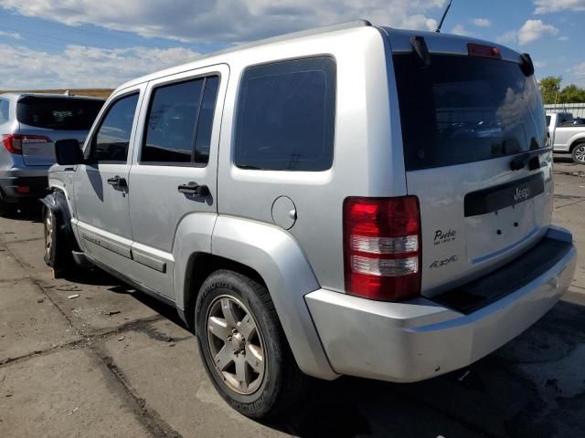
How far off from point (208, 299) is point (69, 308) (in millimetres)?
2117

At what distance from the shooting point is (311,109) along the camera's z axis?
88.7 inches

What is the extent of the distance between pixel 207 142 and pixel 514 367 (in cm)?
242

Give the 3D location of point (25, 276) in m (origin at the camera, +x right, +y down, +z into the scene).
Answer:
(-2.79, 0.61, 5.11)

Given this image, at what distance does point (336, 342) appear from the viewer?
2137 millimetres

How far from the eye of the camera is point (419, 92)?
2135mm

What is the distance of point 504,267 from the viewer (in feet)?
8.51

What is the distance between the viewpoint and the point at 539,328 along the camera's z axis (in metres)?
3.72

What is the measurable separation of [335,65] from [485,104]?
87 centimetres

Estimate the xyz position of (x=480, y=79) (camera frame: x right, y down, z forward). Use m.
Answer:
(0.96, -0.71, 2.49)

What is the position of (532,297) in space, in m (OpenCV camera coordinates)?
(1.20, 0.39, 2.46)

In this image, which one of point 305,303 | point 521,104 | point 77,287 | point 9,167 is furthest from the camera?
point 9,167

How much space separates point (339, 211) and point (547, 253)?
153 centimetres

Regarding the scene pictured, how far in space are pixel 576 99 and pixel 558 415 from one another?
258 ft

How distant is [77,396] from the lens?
2.92 metres

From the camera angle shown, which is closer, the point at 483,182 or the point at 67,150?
the point at 483,182

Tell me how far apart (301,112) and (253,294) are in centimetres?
91

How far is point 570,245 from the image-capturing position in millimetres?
2996

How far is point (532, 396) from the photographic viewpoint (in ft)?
9.40

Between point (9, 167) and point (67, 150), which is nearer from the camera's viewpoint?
point (67, 150)

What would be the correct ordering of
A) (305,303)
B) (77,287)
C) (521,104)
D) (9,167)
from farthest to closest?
1. (9,167)
2. (77,287)
3. (521,104)
4. (305,303)

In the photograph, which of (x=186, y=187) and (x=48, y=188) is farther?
(x=48, y=188)

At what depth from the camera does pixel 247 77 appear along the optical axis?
2.61 m
